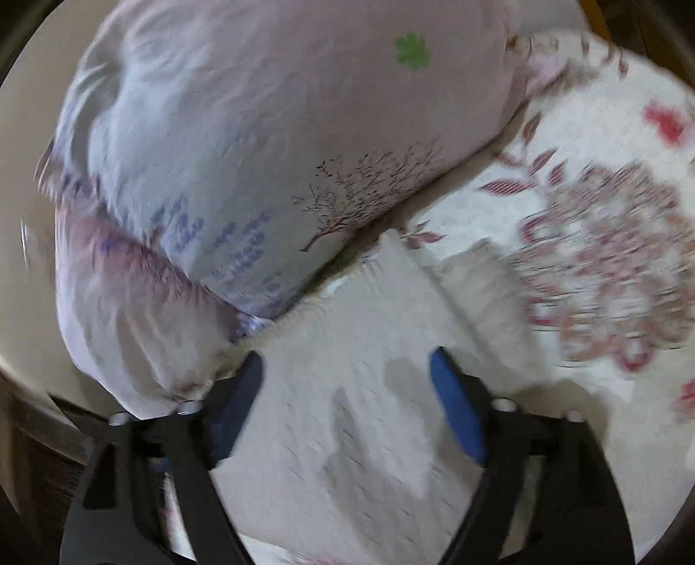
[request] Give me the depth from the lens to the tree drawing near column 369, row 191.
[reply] 20.6 centimeters.
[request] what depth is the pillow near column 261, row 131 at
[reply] 14.8 centimeters.
